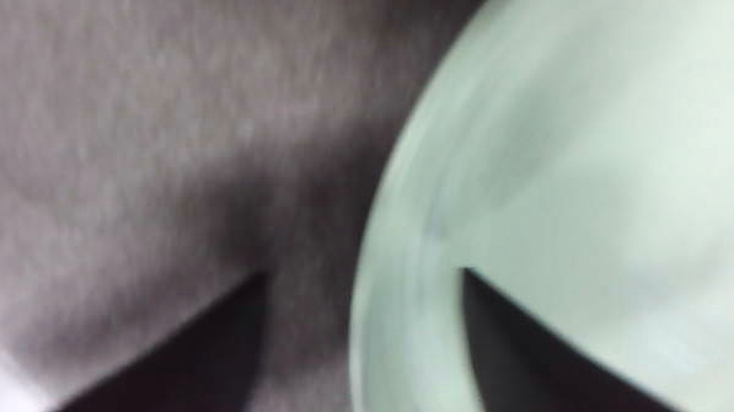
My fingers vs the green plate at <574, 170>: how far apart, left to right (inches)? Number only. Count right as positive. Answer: 2.0
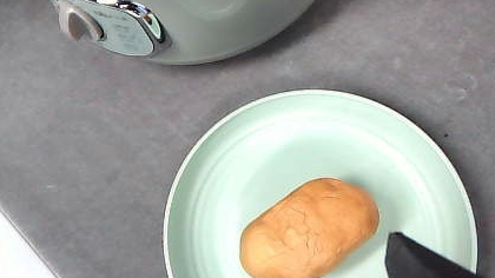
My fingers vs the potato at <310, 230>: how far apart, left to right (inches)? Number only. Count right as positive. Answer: 2.9
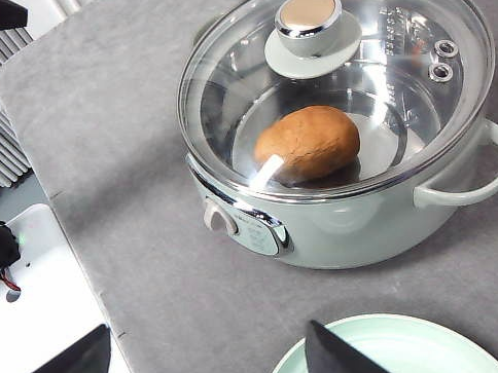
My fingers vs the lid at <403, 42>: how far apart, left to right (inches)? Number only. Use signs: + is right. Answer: 6.6
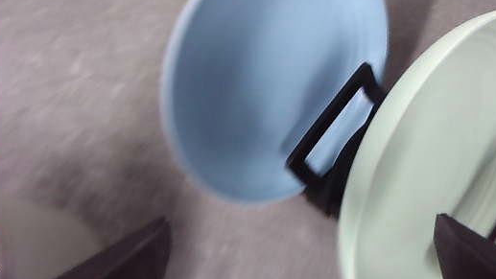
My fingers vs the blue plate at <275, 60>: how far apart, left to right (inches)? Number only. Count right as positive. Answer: -0.8
